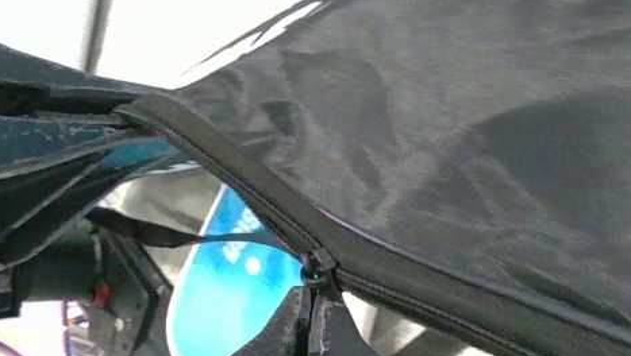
camera distance: the spot at pixel [353, 260] less than the spot at pixel [38, 119]? Return a boolean.
true
What's the z-distance of the spot at pixel [347, 259] from the camera (centimeters)? Digits only.
13.4
Please tell me the depth of the spot at pixel [10, 341] as seen from the camera. I need it in centimeters. Digits only.
65.4
how far is it the spot at pixel [227, 221] to the spot at pixel [347, 259]
I need it in centimeters. Digits only.
24.3
From the spot at pixel [353, 260], how far is the spot at pixel [10, 341] (centimeters)? Digits only.
64.9
